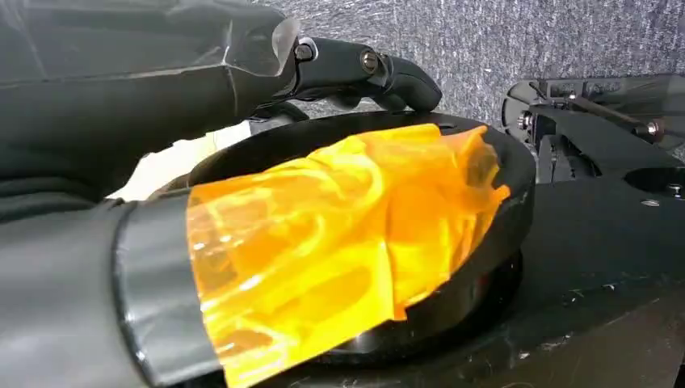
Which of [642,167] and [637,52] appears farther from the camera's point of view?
[637,52]

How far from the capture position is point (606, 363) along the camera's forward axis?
90mm

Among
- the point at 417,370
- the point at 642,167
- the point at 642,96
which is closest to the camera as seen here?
the point at 417,370

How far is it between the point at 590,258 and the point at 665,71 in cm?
42.6

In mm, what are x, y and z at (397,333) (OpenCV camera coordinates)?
(10, 29, 73)

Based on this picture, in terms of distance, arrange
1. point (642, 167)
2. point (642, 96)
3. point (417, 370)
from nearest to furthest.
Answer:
point (417, 370)
point (642, 167)
point (642, 96)

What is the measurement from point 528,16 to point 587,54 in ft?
0.27

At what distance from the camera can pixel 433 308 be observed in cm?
7.5

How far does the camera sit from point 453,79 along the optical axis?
46.8 centimetres

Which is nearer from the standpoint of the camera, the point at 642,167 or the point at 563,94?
the point at 642,167

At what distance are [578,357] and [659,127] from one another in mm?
254

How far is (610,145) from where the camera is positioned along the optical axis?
0.688 ft

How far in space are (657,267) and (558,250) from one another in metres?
0.02

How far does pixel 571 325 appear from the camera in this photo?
0.270ft

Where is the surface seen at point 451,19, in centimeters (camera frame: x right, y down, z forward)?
(13.3, -22.8, 44.4)

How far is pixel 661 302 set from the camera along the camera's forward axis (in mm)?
92

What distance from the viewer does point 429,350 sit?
0.248 ft

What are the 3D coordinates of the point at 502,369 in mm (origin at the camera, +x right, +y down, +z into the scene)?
(34, 38, 76)

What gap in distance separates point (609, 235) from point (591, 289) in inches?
1.34

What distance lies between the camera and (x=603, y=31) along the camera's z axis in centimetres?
39.1

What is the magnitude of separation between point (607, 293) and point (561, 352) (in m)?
0.02

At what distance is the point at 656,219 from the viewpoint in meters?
0.12

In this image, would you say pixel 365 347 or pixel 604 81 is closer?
pixel 365 347
